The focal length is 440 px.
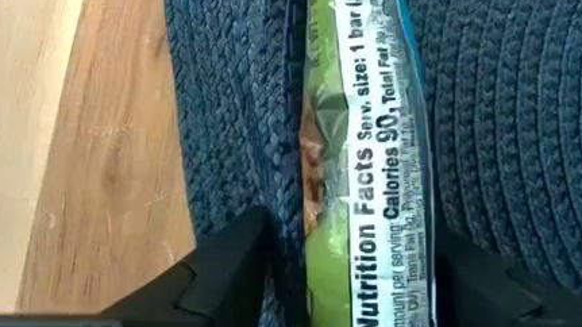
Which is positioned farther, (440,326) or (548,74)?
(548,74)

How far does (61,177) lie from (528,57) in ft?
0.388

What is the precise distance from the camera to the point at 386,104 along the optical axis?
7.4 centimetres

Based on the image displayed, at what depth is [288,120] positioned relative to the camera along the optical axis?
93 millimetres

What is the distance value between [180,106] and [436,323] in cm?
7.3

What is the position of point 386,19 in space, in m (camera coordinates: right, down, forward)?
(0.017, -0.026, 0.077)

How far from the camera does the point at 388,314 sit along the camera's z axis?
0.071 metres

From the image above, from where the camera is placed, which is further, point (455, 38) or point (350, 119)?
point (455, 38)

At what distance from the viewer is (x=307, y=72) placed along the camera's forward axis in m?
0.082

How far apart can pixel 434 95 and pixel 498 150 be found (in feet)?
0.065

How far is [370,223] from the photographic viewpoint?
7.3 cm

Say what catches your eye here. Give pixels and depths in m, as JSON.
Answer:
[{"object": "granola bar", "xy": [366, 126], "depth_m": 0.074}]

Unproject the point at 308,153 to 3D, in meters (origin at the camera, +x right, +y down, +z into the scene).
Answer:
(0.003, -0.002, 0.080)

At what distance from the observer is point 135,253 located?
111 mm

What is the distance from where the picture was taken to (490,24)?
10.1 centimetres

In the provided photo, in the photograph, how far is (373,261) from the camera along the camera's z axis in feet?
0.236

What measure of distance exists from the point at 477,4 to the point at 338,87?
0.162 feet

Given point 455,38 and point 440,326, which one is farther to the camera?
point 455,38
